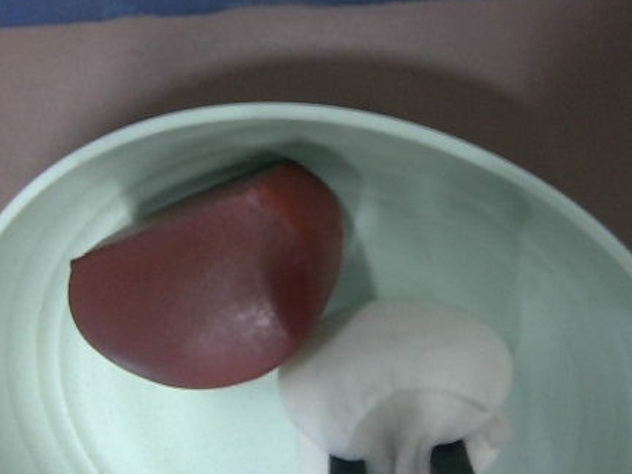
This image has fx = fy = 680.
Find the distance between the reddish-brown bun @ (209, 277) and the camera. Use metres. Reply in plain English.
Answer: The distance between the lens and the reddish-brown bun @ (209, 277) is 0.143 m.
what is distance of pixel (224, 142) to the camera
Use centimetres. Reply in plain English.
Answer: Pixel (224, 142) is at a depth of 15.6 cm.
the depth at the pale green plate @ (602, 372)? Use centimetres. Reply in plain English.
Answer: The z-distance from the camera to the pale green plate @ (602, 372) is 16.9 cm.
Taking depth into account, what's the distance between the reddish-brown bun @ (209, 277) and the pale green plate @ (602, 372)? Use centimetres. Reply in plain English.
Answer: A straight line from the reddish-brown bun @ (209, 277) to the pale green plate @ (602, 372) would be 10.2 cm long.
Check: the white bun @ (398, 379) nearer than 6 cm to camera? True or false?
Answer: false
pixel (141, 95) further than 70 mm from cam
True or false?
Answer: true
